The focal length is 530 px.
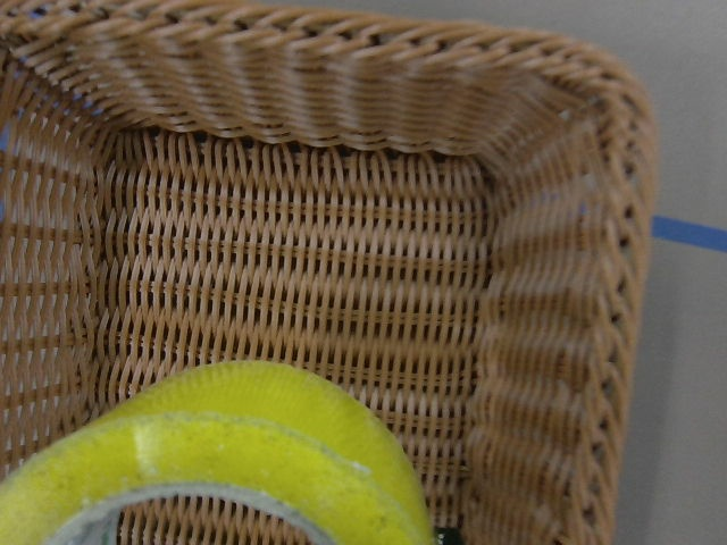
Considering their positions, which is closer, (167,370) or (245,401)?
(245,401)

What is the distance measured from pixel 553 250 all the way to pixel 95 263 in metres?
0.195

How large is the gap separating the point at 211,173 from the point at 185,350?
8.0 cm

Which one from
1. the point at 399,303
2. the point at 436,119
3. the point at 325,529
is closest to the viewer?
the point at 325,529

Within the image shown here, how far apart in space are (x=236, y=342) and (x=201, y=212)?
0.196 ft

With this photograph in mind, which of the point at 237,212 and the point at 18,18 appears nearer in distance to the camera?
the point at 18,18

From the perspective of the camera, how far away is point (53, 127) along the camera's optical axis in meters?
0.213

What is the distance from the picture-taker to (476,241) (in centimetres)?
23.0

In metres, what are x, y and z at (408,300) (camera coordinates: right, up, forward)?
(0.020, -0.011, 0.230)

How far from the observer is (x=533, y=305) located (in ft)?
0.671

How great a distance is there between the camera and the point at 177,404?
10.6 centimetres

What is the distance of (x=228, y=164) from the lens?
234 mm

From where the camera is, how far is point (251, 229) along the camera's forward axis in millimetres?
233

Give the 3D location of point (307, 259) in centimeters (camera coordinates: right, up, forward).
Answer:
(-2.5, 0.7, 23.5)

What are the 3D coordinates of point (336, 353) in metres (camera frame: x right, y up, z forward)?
(-0.012, -0.035, 0.233)

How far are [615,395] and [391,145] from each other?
0.428ft

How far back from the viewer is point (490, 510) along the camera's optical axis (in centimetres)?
21.5

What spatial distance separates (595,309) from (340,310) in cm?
10.4

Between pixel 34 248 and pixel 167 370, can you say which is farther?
pixel 167 370

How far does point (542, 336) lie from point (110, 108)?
7.79 inches

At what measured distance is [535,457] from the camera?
7.66 inches

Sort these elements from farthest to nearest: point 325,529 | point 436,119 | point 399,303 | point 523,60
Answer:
point 399,303
point 436,119
point 523,60
point 325,529

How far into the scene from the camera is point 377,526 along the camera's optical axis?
9.9cm
